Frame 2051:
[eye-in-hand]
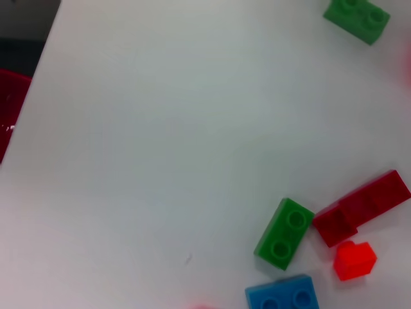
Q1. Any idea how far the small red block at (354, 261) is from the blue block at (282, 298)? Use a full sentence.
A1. The straight-line distance between the small red block at (354, 261) and the blue block at (282, 298) is 3.8 cm.

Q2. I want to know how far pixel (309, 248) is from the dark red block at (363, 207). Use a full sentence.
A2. The straight-line distance between pixel (309, 248) and the dark red block at (363, 207) is 3.3 cm.

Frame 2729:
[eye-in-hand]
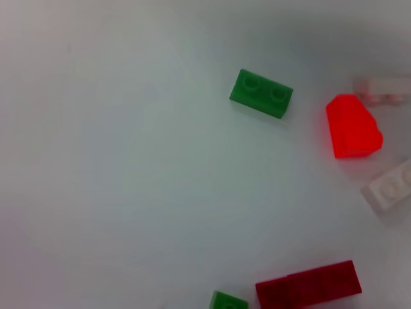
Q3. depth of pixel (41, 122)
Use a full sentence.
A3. The range from the camera to pixel (41, 122) is 20.3 cm.

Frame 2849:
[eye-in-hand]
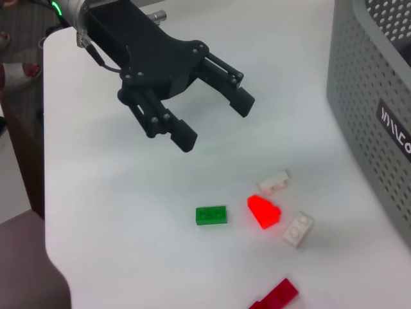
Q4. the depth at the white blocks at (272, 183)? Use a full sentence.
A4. The depth of the white blocks at (272, 183) is 40.6 cm.

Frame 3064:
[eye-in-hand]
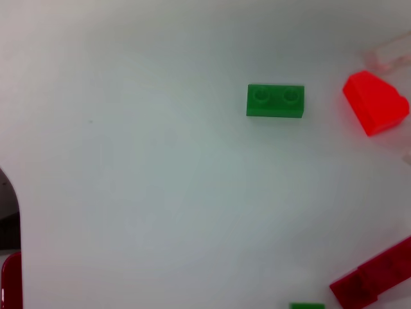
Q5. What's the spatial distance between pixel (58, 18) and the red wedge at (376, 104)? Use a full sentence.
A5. The segment joining pixel (58, 18) and the red wedge at (376, 104) has a length of 20.2 cm.

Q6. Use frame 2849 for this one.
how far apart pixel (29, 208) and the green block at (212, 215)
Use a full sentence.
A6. distance from pixel (29, 208) to the green block at (212, 215) is roughly 43.8 cm

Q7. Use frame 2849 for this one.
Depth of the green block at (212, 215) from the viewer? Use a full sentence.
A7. Seen from the camera, the green block at (212, 215) lies at a depth of 39.5 cm.

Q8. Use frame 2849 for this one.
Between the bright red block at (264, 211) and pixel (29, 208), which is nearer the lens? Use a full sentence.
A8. In the depth comparison of pixel (29, 208) and the bright red block at (264, 211), the closer one is the bright red block at (264, 211).

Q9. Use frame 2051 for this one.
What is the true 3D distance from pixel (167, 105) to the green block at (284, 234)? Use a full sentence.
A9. The distance separating pixel (167, 105) and the green block at (284, 234) is roughly 8.7 cm.

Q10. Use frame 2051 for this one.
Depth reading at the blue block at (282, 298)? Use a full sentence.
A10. The camera is separated from the blue block at (282, 298) by 18.2 cm.

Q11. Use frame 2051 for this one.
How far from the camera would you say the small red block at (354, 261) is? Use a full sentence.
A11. The small red block at (354, 261) appears at a camera distance of 18.3 cm.

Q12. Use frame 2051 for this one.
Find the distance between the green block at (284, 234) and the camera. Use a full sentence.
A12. The z-distance from the camera to the green block at (284, 234) is 18.7 cm.

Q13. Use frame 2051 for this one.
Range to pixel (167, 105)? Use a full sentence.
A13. In camera coordinates, pixel (167, 105) has a depth of 20.2 cm.

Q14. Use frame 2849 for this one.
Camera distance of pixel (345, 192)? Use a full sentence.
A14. The camera's distance to pixel (345, 192) comes out to 40.0 cm.

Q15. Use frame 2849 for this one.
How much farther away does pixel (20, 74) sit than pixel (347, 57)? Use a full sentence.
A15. Along the optical axis, pixel (20, 74) is offset behind pixel (347, 57) by 141.6 cm.

